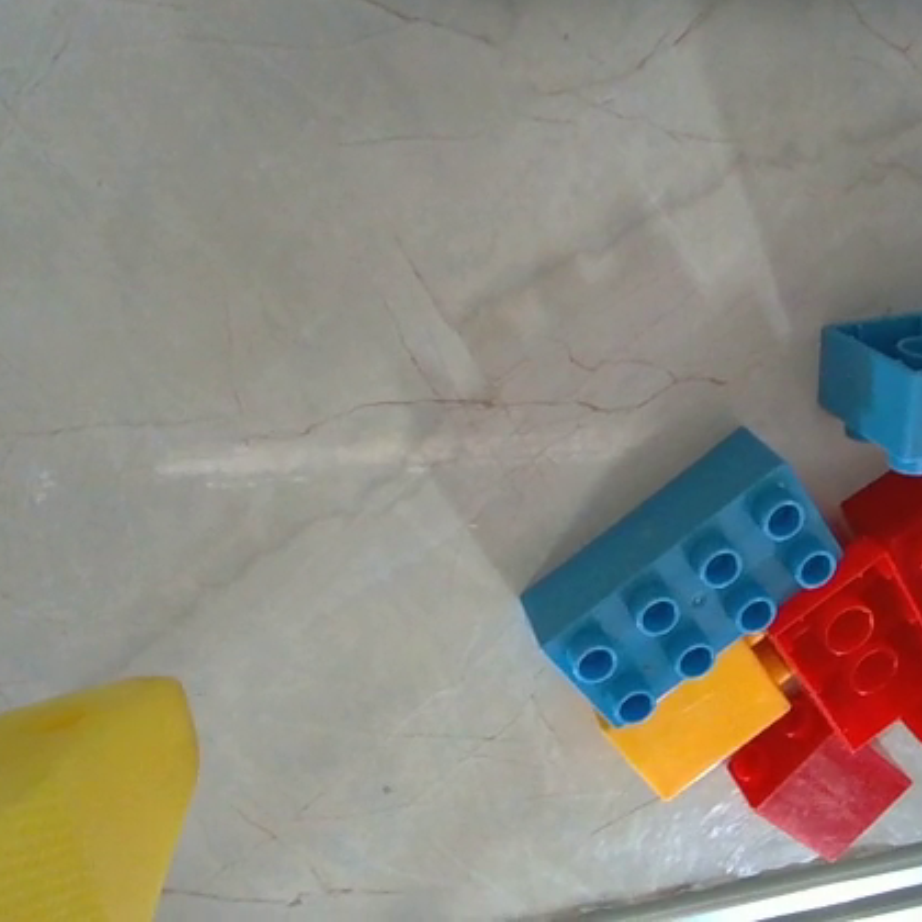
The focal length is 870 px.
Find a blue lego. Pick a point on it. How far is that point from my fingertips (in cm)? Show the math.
Where the fingertips would meet: at (567, 724), depth ≈ 9.3 cm
Blue lego: at (692, 576), depth ≈ 17.9 cm
Forward = object depth - fingertip depth = 17.9 - 9.3 = 8.6 cm
Right of the fingertips ≈ 2.7 cm
Down from the fingertips ≈ 0.2 cm
Distance = sqrt(forward^2 + right^2 + down^2) = sqrt(8.6^2 + 2.7^2 + 0.2^2) = 9.0 cm
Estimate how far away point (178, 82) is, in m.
0.138
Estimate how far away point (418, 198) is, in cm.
15.5
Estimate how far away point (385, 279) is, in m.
0.159
